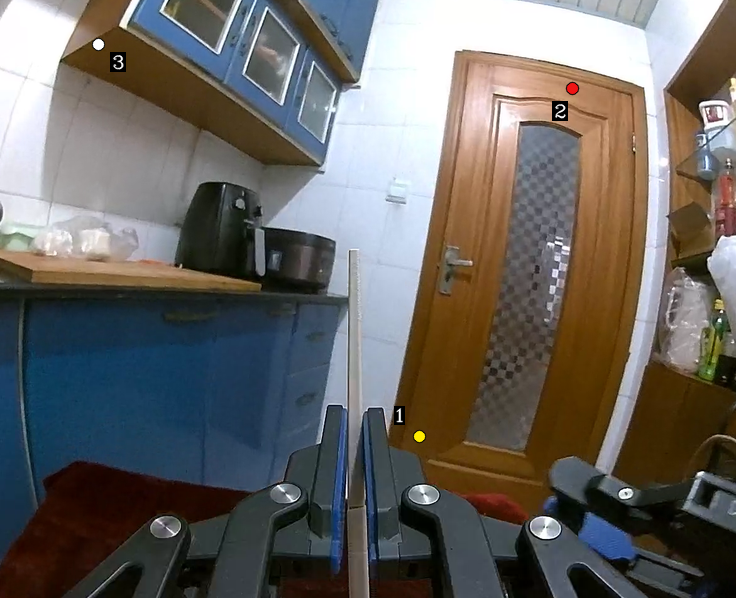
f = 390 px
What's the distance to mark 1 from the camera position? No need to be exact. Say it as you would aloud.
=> one hundred forty-five centimetres
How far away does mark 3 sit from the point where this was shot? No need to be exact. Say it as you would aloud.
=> sixty centimetres
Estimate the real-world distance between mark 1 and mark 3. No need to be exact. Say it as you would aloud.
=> one hundred sixty-five centimetres
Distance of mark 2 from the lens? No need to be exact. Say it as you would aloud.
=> one hundred twenty-nine centimetres
